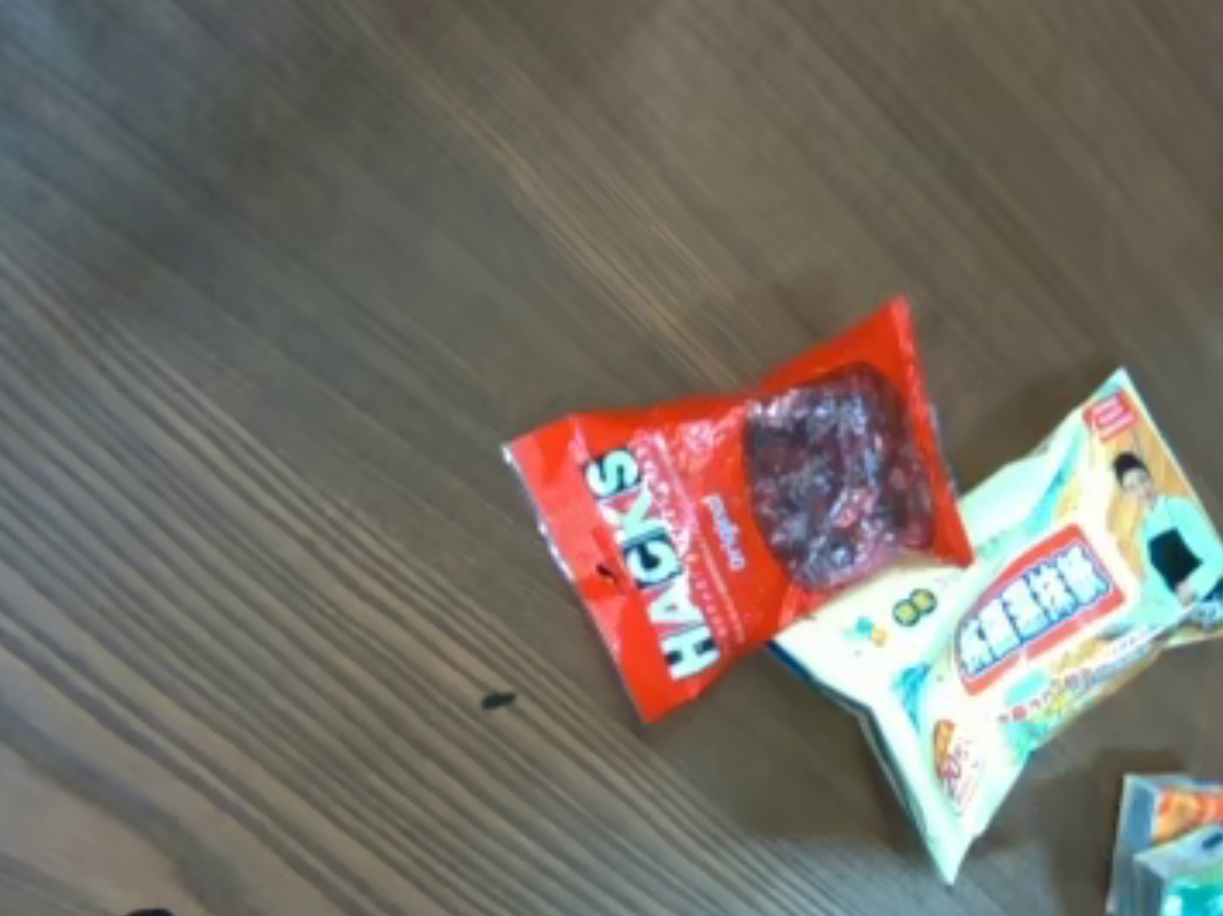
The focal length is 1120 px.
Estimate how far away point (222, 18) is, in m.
0.353
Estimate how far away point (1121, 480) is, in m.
0.495
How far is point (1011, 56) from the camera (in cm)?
48.8
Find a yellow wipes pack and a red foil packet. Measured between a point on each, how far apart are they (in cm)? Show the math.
Yellow wipes pack: at (980, 652), depth ≈ 47.2 cm
Red foil packet: at (728, 504), depth ≈ 41.0 cm
Difference in the image plane ≈ 11.9 cm
Depth difference = 47.2 − 41.0 = 6.2 cm
Distance = √(difference in the image plane² + depth difference²) = √(11.9² + 6.2²) = 13.4 cm
